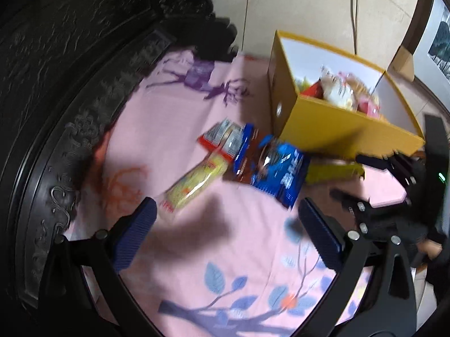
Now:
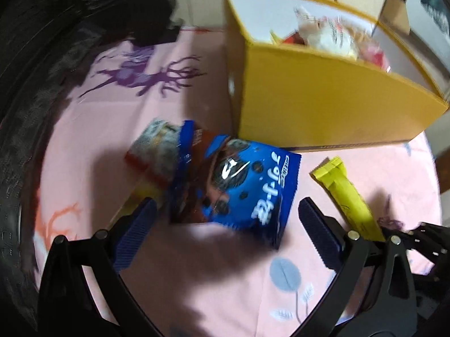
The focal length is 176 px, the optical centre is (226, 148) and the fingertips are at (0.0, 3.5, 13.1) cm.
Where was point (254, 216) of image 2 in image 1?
[282, 183]
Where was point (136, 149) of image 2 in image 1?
[210, 135]
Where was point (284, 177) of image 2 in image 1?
[299, 168]
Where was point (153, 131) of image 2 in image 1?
[226, 126]
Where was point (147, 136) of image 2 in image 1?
[222, 129]
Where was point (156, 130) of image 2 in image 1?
[227, 126]
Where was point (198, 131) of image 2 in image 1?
[256, 131]
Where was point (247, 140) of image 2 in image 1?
[283, 140]
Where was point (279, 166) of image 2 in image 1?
[297, 159]
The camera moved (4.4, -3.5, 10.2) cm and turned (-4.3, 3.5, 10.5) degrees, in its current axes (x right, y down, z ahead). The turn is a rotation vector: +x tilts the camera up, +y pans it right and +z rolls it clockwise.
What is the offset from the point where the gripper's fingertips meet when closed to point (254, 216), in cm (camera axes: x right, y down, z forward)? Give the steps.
Same point in image 1: (282, 183)
Lens distortion: too large to triangulate
Depth by eye ≈ 12.2 cm
Right of the camera ≈ 2.1 cm
Down from the camera ≈ 5.0 cm
Offset = (right, down, depth) - fingertips = (2.1, 5.0, 12.2) - (0.0, 3.5, 13.1) = (2.1, 1.5, -0.9) cm
If I closed now, would that point be between the fingertips? maybe
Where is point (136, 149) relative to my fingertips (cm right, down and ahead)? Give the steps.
Same point in image 1: (210, 135)
Lens distortion: too large to triangulate
Depth by eye ≈ 15.5 cm
Right of the camera ≈ -8.8 cm
Down from the camera ≈ 0.0 cm
Offset = (right, down, depth) - fingertips = (-8.8, 0.0, 15.5) - (0.0, 3.5, 13.1) = (-8.8, -3.5, 2.4) cm
If I closed now, would that point be between the fingertips? no
